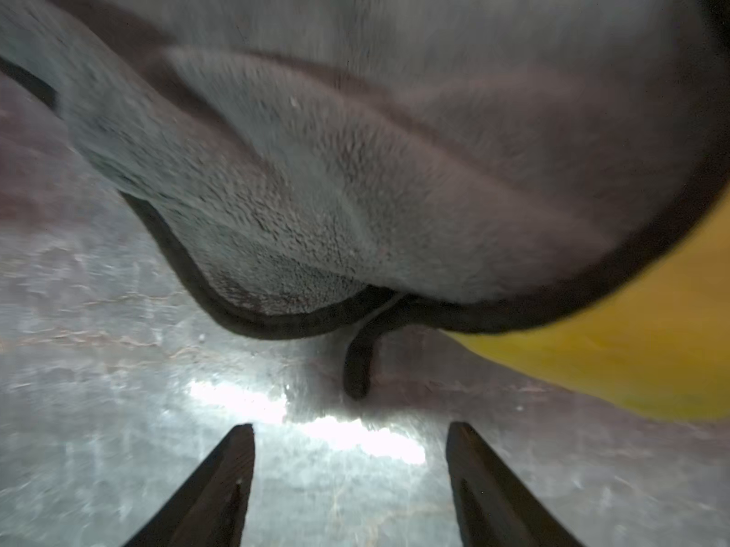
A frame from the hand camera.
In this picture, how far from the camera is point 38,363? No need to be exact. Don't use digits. One hundred thirty-two millimetres
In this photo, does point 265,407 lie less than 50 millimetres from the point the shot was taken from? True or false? False
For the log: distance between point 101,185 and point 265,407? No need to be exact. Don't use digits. One hundred seventeen millimetres
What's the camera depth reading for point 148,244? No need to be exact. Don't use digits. One hundred thirty millimetres
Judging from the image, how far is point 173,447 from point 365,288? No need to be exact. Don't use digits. One hundred nine millimetres
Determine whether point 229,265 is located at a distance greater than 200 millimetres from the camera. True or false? False
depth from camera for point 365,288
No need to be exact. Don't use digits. One hundred twenty-eight millimetres
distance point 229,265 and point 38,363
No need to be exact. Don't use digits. One hundred two millimetres
